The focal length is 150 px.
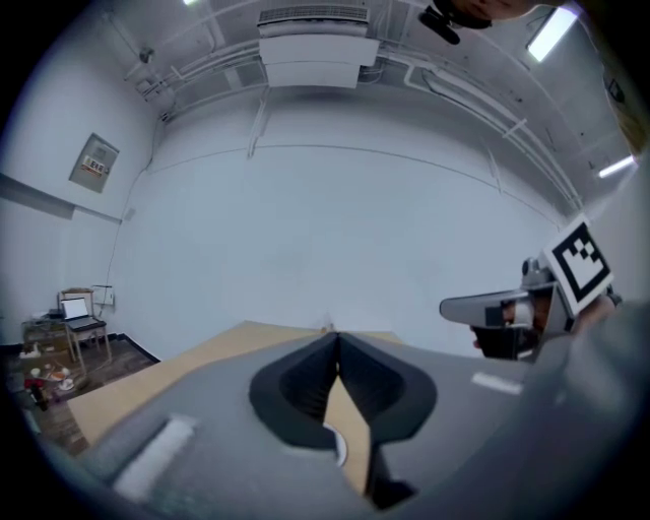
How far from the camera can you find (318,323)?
78.0cm

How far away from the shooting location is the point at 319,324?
77.8cm

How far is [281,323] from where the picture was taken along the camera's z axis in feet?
2.574
